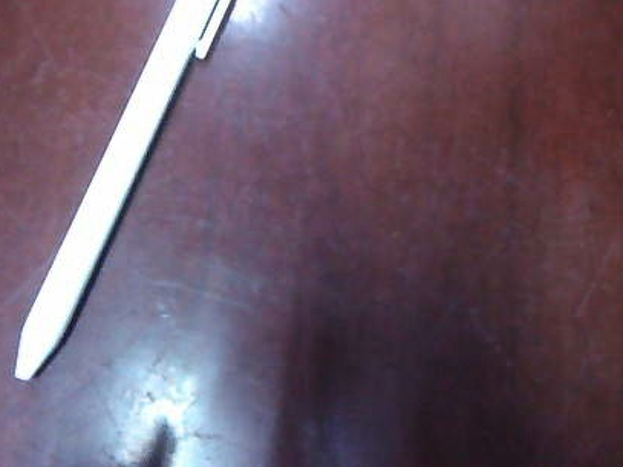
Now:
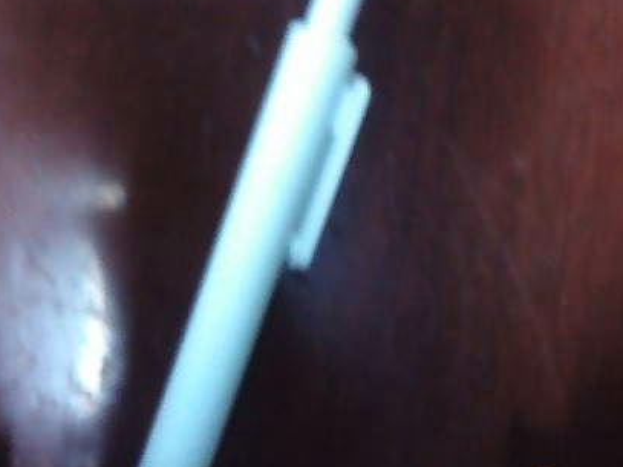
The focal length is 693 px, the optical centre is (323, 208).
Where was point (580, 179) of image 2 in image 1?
[349, 29]
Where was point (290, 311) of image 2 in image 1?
[196, 85]
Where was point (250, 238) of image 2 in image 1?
[172, 31]
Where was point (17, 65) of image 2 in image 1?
out of view
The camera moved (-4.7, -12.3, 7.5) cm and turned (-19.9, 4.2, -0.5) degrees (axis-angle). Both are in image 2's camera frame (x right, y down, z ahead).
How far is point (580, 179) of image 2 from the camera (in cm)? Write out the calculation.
Same point in image 1: (349, 29)
Lens distortion: small
Corrected for the turn = (349, 29) rotated by (19.9, -4.2, 0.5) degrees = (301, -266)
Parallax in y = -266 - 179 = -445 px
Pixels from centre = -266 - 208 = -474 px
Depth = (focal length × move down - pixels from centre × move ahead) / parallax = (693 × (-12.3) - (-474) × 7.5) / (-445) = (-8523.9 - (-3555)) / (-445) = -4968.9 / (-445) = 11.2 cm
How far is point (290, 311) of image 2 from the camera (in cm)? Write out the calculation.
Same point in image 1: (196, 85)
Lens distortion: small
Corrected for the turn = (196, 85) rotated by (19.9, -4.2, 0.5) degrees = (123, -198)
Parallax in y = -198 - 311 = -509 px
Pixels from centre = -198 - 208 = -406 px
Depth = (focal length × move down - pixels from centre × move ahead) / parallax = (693 × (-12.3) - (-406) × 7.5) / (-509) = (-8523.9 - (-3045)) / (-509) = -5478.9 / (-509) = 10.8 cm
